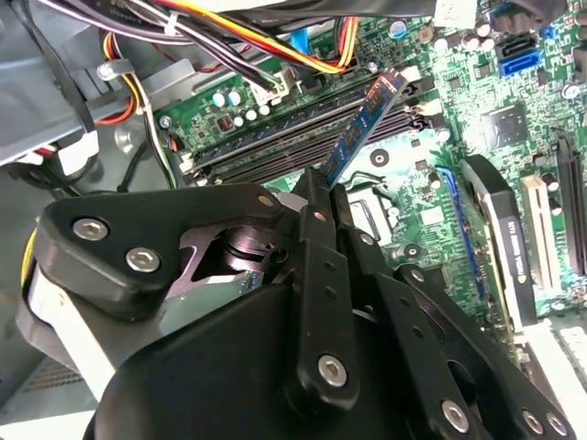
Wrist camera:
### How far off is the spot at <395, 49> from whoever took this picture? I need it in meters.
0.196 meters

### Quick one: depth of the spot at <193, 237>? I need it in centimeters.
9.4 centimeters

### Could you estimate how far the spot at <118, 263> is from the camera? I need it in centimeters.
7.0 centimeters

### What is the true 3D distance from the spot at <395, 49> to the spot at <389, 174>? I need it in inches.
2.9 inches

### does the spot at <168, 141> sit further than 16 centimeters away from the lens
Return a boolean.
true

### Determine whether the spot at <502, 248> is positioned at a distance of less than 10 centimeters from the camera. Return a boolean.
false

